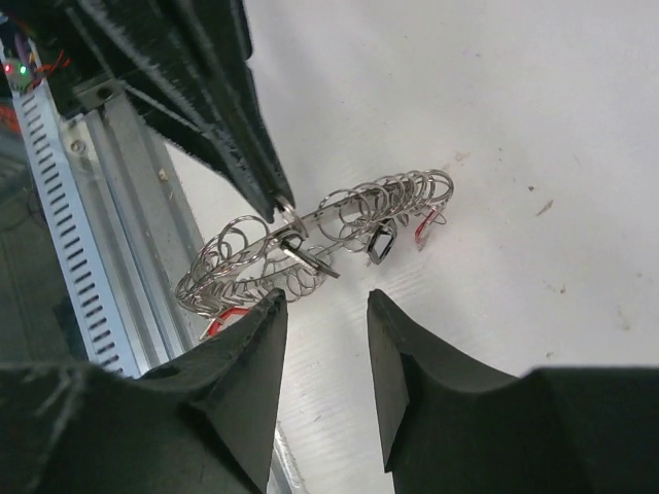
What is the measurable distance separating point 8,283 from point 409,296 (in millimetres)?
1308

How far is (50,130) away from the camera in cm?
36.8

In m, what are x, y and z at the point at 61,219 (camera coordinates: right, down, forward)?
(-0.238, -0.027, 0.350)

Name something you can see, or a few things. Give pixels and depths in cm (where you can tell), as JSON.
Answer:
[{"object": "bare silver key", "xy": [309, 262]}, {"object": "black-headed key", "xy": [380, 245], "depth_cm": 27.4}]

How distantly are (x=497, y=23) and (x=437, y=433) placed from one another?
0.34 meters

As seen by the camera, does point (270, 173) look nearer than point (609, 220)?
Yes

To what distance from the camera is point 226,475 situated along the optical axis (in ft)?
0.23

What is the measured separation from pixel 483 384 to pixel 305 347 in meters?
0.23

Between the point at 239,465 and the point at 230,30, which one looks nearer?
the point at 239,465

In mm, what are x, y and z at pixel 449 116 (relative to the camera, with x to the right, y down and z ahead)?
(88, -99, 297)

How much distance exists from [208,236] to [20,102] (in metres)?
0.25

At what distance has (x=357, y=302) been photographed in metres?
0.29

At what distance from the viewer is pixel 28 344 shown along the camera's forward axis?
3.672 ft

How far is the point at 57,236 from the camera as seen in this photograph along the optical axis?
348 millimetres

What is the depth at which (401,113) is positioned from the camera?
305 mm

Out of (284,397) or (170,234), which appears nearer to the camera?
(284,397)

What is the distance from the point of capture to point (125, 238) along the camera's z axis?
332mm

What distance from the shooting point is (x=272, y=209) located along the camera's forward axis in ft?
0.49
